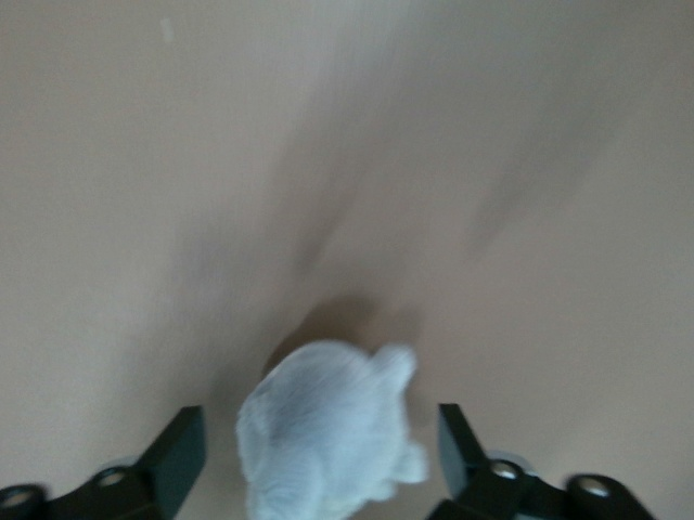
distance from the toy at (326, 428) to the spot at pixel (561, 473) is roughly 20 cm
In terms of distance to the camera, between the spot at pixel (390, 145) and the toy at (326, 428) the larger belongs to the spot at pixel (390, 145).
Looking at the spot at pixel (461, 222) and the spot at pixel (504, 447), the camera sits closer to the spot at pixel (461, 222).
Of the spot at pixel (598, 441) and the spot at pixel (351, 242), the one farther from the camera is the spot at pixel (598, 441).
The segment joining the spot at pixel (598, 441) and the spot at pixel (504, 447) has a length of 7 cm.
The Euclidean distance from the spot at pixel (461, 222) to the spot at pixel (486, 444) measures 15 cm.
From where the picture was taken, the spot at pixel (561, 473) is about 28 cm away.
